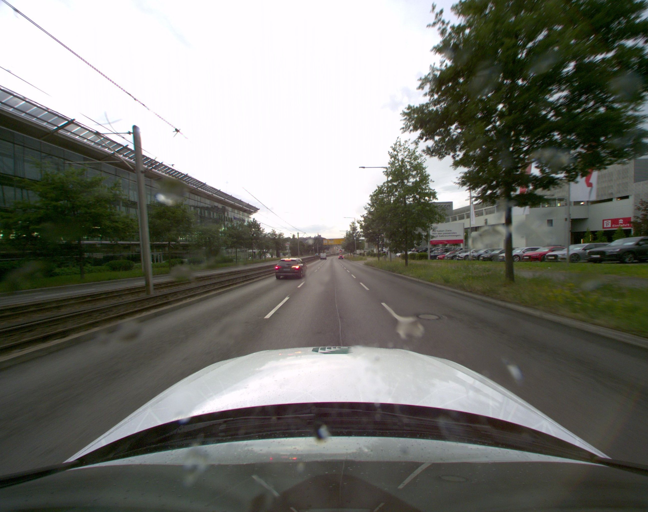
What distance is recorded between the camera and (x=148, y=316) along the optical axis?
6.08 meters

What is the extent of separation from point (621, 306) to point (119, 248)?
3407 cm

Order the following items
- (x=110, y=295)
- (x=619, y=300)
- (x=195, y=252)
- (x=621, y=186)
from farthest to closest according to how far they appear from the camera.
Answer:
(x=621, y=186) > (x=195, y=252) > (x=110, y=295) > (x=619, y=300)

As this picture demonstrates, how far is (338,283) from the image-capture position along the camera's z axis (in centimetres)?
1331

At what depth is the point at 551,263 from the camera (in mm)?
16285

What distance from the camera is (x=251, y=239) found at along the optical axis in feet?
218

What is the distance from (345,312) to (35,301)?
13864 millimetres

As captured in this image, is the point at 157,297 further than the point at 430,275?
No

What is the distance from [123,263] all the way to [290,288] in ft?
113

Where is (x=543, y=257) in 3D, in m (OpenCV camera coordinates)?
(18.55, 0.26, 20.94)

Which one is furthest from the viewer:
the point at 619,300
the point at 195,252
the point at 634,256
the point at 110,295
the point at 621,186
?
the point at 621,186

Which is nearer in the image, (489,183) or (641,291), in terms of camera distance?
(641,291)

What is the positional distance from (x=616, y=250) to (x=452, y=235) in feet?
85.7

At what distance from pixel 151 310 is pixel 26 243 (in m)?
21.7

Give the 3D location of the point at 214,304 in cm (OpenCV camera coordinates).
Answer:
(-366, 159, 777)

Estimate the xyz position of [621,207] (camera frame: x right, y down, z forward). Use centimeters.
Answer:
(6008, -951, 4975)

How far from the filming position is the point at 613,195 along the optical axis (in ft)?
167

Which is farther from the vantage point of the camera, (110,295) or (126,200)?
(126,200)

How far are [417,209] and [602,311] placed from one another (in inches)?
571

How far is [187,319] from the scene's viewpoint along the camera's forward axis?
5922 mm

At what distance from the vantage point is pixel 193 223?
35454 millimetres

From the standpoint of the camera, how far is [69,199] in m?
20.3

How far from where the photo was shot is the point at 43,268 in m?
23.9
